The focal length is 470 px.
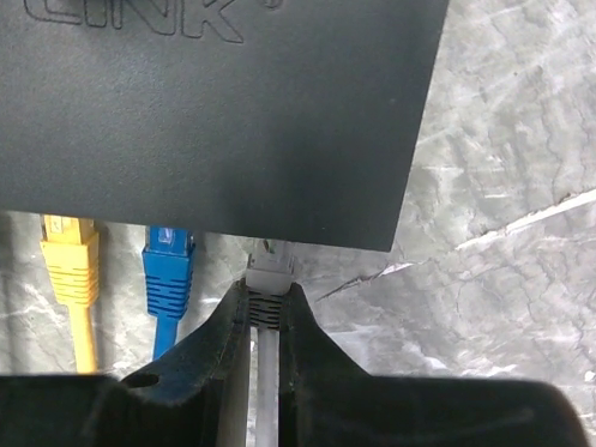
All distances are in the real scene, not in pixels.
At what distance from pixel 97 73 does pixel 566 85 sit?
11.7 cm

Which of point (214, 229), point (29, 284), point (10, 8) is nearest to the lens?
point (10, 8)

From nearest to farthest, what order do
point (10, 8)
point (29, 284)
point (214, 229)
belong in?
1. point (10, 8)
2. point (214, 229)
3. point (29, 284)

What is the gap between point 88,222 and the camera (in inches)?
5.13

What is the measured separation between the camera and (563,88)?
127 millimetres

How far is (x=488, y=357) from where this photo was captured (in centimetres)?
16.3

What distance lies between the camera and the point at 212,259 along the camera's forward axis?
5.77 inches

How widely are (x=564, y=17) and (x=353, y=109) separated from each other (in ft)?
0.204

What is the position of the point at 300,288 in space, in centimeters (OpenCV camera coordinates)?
(0.1, 1.8, 13.3)

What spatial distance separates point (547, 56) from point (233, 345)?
10.7cm

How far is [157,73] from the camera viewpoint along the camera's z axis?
0.324 ft

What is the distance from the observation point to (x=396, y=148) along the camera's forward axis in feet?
0.359

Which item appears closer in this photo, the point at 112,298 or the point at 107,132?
the point at 107,132

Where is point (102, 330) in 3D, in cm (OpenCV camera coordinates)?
(-6.6, 3.6, 15.7)

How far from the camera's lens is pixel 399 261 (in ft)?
0.484

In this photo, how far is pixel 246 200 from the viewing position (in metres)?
0.113

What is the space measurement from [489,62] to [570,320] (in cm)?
9.0

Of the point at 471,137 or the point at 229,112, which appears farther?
the point at 471,137

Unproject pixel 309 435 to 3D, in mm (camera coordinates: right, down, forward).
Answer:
(1, 14, 31)

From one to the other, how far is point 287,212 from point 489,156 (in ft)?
0.203

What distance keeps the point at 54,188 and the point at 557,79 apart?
130 mm

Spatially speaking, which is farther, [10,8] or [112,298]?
[112,298]

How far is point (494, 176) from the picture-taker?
5.38 inches
